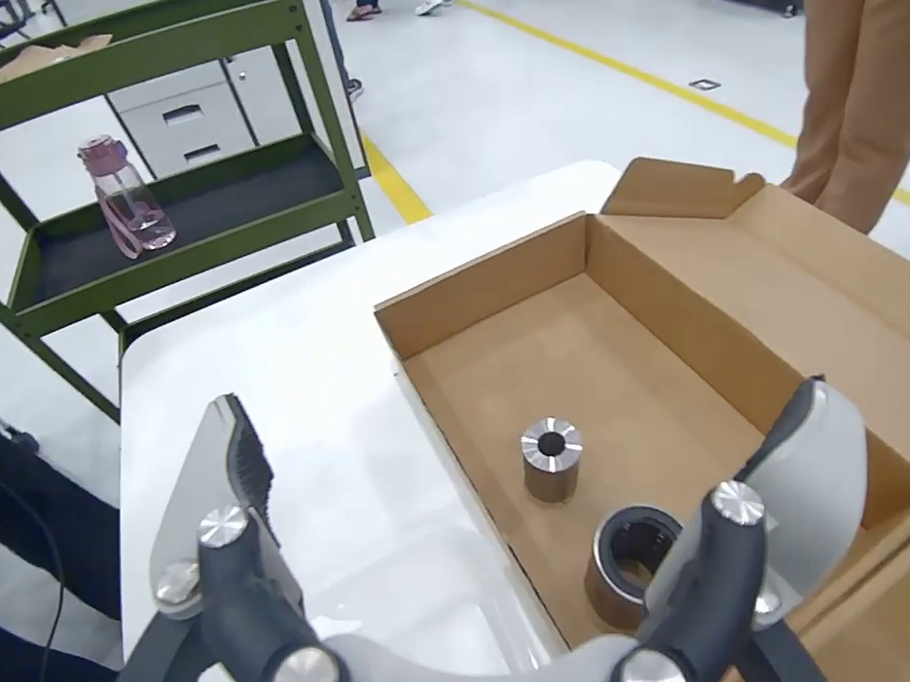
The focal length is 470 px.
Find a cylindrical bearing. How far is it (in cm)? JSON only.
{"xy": [549, 443], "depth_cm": 30.3}
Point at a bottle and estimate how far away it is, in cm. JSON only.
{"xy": [138, 225], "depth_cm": 88.8}
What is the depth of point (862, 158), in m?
0.901
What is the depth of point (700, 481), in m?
0.316
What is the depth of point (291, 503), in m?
0.346
